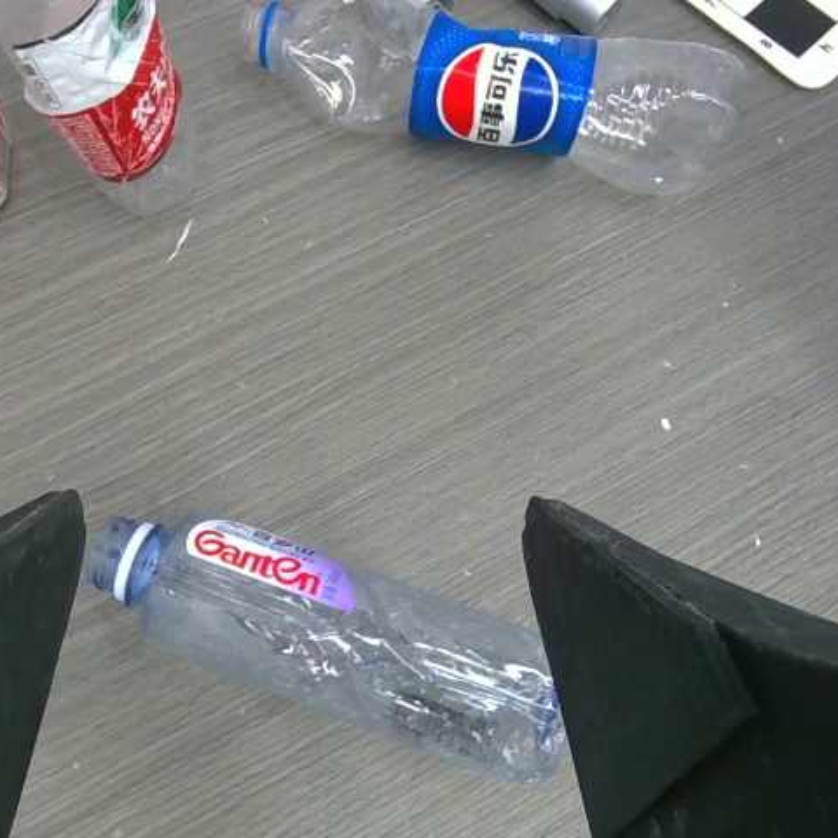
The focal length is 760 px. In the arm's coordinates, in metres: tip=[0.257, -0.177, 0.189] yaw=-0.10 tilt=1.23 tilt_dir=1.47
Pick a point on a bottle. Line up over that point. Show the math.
Bottle: pixel (290, 620)
Spot straight below the gripper: (299, 594)
Error right in the image ≈ -0.003 m
Error up in the image ≈ -0.008 m
Image right, in the arm's axes = (cos(yaw), sin(yaw)) = (cos(-0.10), sin(-0.10)) = (0.995, -0.100)
Image up, in the arm's axes = (-sin(yaw), cos(yaw)) = (0.100, 0.995)
Move = error right × image right + error up × image up = -0.003 × (0.995, -0.100) + (-0.008) × (0.100, 0.995) = (-0.004, -0.008) m
New position = tip + move = (0.257, -0.177) + (-0.004, -0.008) = (0.253, -0.185) m
Length of the move = √((-0.004)² + (-0.008)²) = 0.009 m
Already lined up (within 0.02 m)? 0.009 < 0.02, so yes
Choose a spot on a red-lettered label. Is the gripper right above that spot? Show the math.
Red-lettered label: pixel (121, 131)
Spot straight below the gripper: (299, 594)
Error right in the image ≈ -0.072 m
Error up in the image ≈ 0.176 m
Image right, in the arm's axes = (cos(yaw), sin(yaw)) = (cos(-0.10), sin(-0.10)) = (0.995, -0.100)
Image up, in the arm's axes = (-sin(yaw), cos(yaw)) = (0.100, 0.995)
Move = error right × image right + error up × image up = -0.072 × (0.995, -0.100) + 0.176 × (0.100, 0.995) = (-0.054, 0.182) m
New position = tip + move = (0.257, -0.177) + (-0.054, 0.182) = (0.203, 0.005) m
Length of the move = √((-0.054)² + 0.182²) = 0.190 m
Lined up (within 0.02 m)? 0.190 ≥ 0.02, so no
